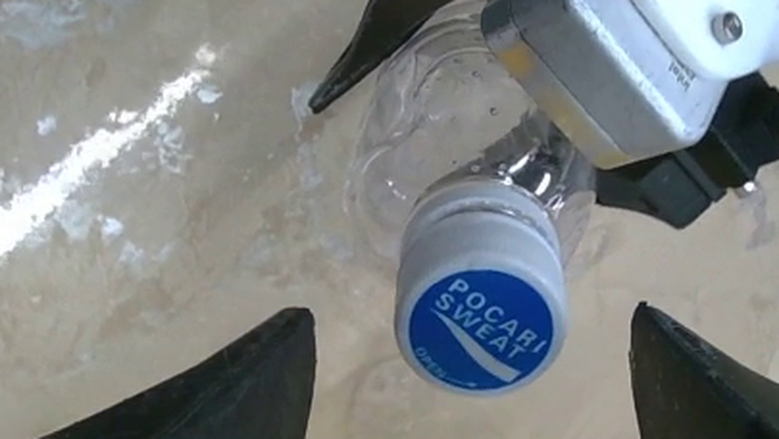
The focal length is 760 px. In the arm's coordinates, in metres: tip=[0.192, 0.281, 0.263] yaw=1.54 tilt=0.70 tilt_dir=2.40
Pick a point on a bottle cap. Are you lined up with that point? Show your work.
Bottle cap: at (481, 316)
Spot straight below the gripper: (469, 324)
Gap right in the image ≈ -0.008 m
Gap up in the image ≈ 0.013 m
Image right, in the arm's axes = (cos(yaw), sin(yaw)) = (cos(1.54), sin(1.54)) = (0.031, 1.000)
Image up, in the arm's axes = (-sin(yaw), cos(yaw)) = (-1.000, 0.031)
Move = gap right × image right + gap up × image up = -0.008 × (0.031, 1.000) + 0.013 × (-1.000, 0.031) = (-0.013, -0.008) m
New position = tip + move = (0.192, 0.281) + (-0.013, -0.008) = (0.179, 0.273) m
Distance to move = √((-0.013)² + (-0.008)²) = 0.015 m
Lined up (within 0.02 m)? 0.015 < 0.02, so yes
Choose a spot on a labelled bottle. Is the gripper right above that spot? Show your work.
Labelled bottle: at (468, 191)
Spot straight below the gripper: (469, 324)
Gap right in the image ≈ 0.000 m
Gap up in the image ≈ 0.027 m
Image right, in the arm's axes = (cos(yaw), sin(yaw)) = (cos(1.54), sin(1.54)) = (0.031, 1.000)
Image up, in the arm's axes = (-sin(yaw), cos(yaw)) = (-1.000, 0.031)
Move = gap right × image right + gap up × image up = 0.000 × (0.031, 1.000) + 0.027 × (-1.000, 0.031) = (-0.027, 0.001) m
New position = tip + move = (0.192, 0.281) + (-0.027, 0.001) = (0.165, 0.282) m
Distance to move = √((-0.027)² + 0.001²) = 0.027 m
Lined up (within 0.02 m)? 0.027 ≥ 0.02, so no
